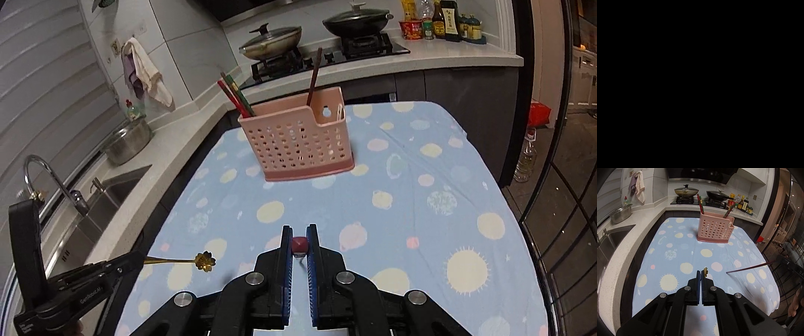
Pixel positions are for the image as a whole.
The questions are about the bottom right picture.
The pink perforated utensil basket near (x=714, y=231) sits 15.0 in from the camera.
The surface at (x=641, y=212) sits 21.0 in from the camera.
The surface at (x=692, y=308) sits 7.6 in from the camera.
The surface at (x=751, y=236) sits 41.9 in from the camera.
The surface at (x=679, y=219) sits 21.3 in from the camera.
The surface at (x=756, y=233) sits 40.8 in from the camera.
